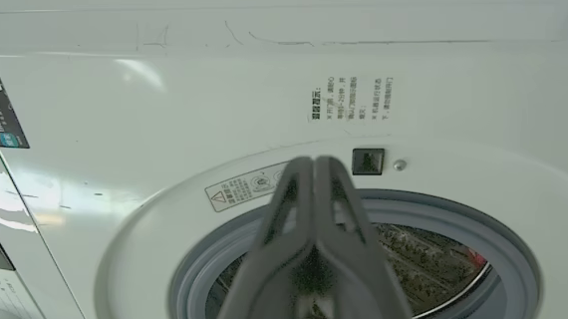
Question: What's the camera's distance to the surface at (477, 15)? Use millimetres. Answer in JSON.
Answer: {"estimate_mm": 282}

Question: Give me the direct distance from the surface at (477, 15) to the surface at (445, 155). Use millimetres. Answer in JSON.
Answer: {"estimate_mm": 94}

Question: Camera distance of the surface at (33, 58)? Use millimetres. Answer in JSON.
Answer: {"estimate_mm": 273}

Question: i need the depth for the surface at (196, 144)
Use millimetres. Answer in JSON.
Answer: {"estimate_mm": 306}

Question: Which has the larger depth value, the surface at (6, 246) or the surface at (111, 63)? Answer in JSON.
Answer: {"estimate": "surface at (6, 246)"}

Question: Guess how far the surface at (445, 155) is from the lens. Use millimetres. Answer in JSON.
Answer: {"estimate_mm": 328}

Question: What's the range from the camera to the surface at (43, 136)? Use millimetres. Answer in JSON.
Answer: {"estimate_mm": 309}

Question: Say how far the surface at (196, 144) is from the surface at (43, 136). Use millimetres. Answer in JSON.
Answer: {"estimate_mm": 95}

